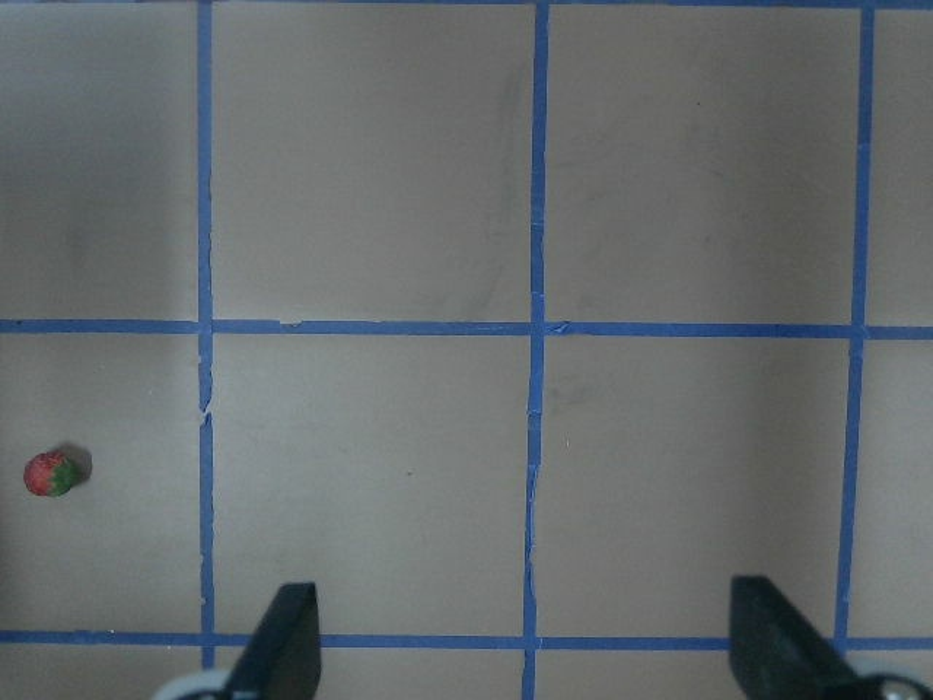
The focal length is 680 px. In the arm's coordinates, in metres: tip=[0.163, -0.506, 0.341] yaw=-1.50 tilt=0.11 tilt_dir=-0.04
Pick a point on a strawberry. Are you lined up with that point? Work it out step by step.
Strawberry: at (50, 474)
Where the gripper would land: (485, 431)
Offset right in the picture ≈ -0.310 m
Offset up in the picture ≈ -0.020 m
Picture right, in the arm's axes = (cos(yaw), sin(yaw)) = (cos(-1.50), sin(-1.50)) = (0.071, -0.997)
Picture up, in the arm's axes = (-sin(yaw), cos(yaw)) = (0.997, 0.071)
Move = offset right · picture right + offset up · picture up = -0.310 · (0.071, -0.997) + (-0.020) · (0.997, 0.071) = (-0.042, 0.308) m
Target = tip + move = (0.163, -0.506) + (-0.042, 0.308) = (0.121, -0.198) m
Length of the move = √((-0.042)² + 0.308²) = 0.311 m
Lined up (within 0.02 m)? 0.311 ≥ 0.02, so no
